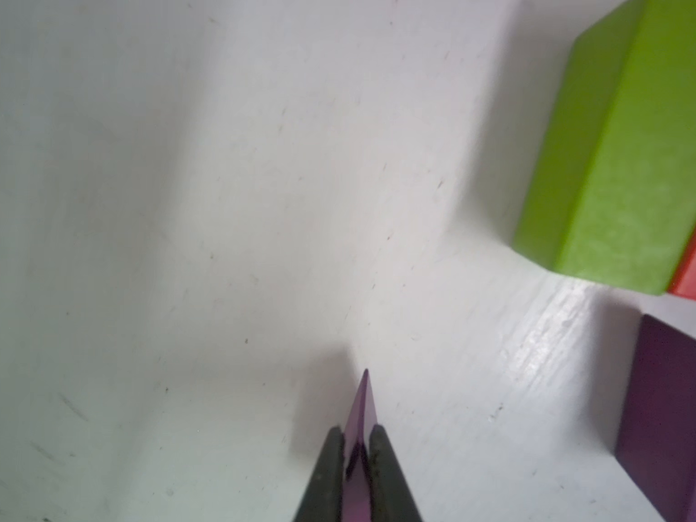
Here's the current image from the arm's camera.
Relative to the jaws, the side-to-side position of the green block is 0.067 m right.
The z-distance from the camera to the green block is 0.066 m.
In the end effector frame, the vertical misalignment between the approach axis and the green block is 0.095 m up.
